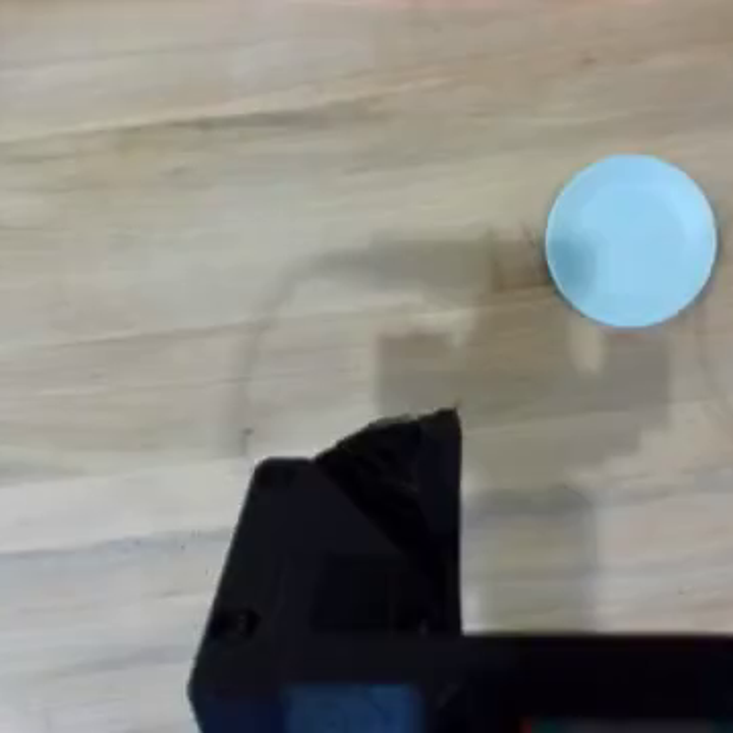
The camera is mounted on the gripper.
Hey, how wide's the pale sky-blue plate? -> 11.4 cm
